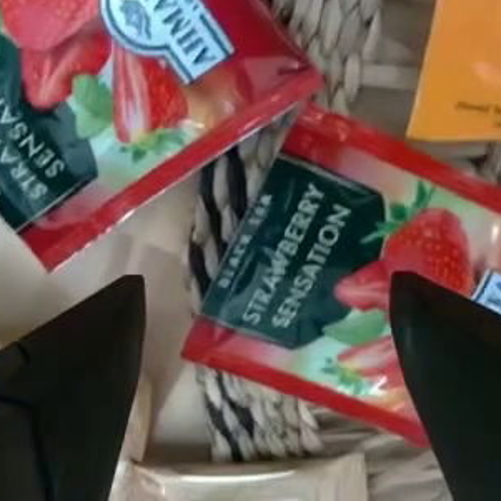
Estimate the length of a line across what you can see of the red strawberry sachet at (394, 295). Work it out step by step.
True size ≈ 6.5 cm
Endpoints: (341, 412), (452, 168)
Apparent size = √((452 − 341)² + (412 − 168)²) = 268 px
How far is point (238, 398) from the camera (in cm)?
14.2
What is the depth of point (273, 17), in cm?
10.5
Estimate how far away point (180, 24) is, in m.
0.104
